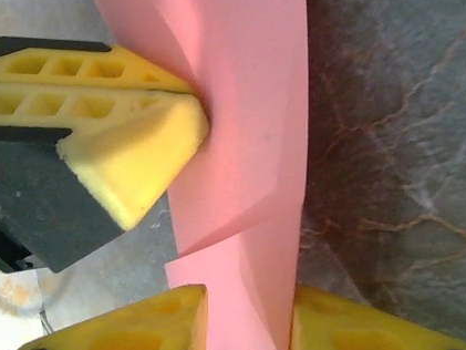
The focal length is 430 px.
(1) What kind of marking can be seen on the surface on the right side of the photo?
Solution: It has thin brownish, vein-like lines, like marble.
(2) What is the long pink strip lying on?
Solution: The pink strip is lying on a dark grey surface.
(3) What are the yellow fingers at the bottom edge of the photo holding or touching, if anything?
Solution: They are on either side of the lower end of a pink, paper-like strip and appear to be touching it.
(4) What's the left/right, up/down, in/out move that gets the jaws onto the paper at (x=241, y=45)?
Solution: Left: 0.1 cm / up: 4.7 cm / forward: 3.7 cm.
